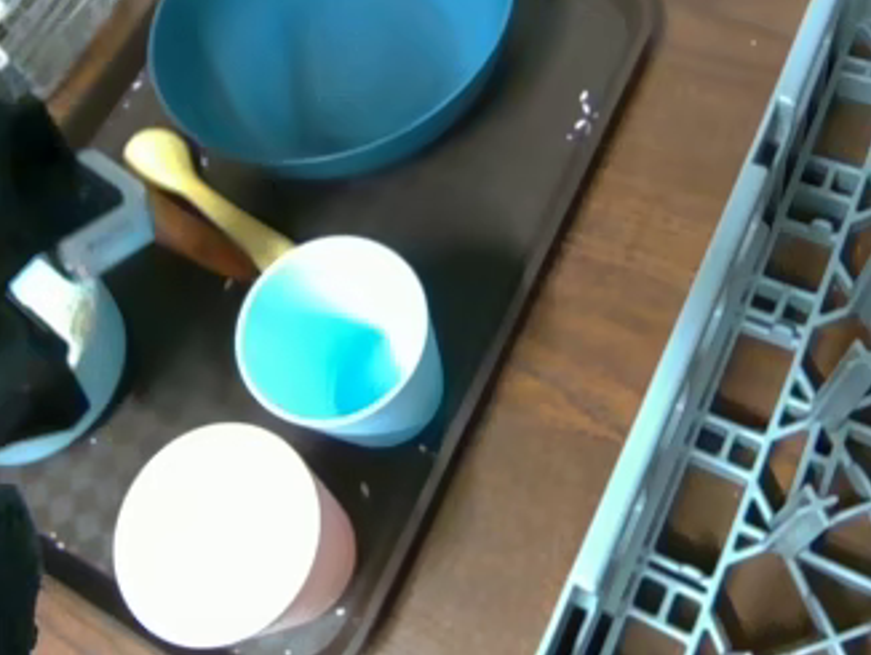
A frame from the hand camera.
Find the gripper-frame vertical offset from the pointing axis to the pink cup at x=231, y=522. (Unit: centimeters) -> Down by 15.0 cm.
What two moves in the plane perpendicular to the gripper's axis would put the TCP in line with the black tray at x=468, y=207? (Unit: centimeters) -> Right by 0.9 cm, then down by 9.8 cm.
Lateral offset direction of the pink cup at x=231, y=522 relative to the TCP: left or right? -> Left.
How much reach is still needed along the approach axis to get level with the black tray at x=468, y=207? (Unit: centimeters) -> 33.8 cm.
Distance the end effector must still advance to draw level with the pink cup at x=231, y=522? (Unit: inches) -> 6.6 in.
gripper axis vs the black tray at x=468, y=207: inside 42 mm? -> No.
